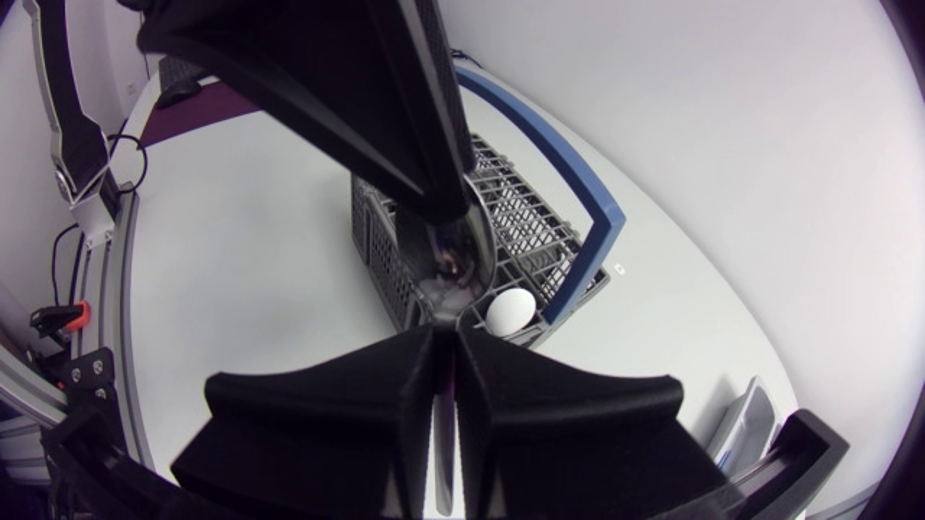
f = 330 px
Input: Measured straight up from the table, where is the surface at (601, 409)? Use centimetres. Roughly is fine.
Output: 26 cm.
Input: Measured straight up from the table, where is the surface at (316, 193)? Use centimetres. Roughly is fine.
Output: 0 cm.
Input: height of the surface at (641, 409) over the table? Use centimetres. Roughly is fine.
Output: 26 cm.
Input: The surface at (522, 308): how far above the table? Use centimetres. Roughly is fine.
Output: 15 cm.
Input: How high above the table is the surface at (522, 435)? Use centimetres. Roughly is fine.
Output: 25 cm.
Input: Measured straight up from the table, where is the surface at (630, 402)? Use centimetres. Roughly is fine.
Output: 26 cm.
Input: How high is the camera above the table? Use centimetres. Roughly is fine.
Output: 30 cm.
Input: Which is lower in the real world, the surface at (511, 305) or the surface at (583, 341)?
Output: The surface at (583, 341).
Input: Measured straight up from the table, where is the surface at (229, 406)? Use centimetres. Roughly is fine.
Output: 25 cm.
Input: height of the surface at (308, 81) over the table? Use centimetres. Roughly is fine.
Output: 27 cm.
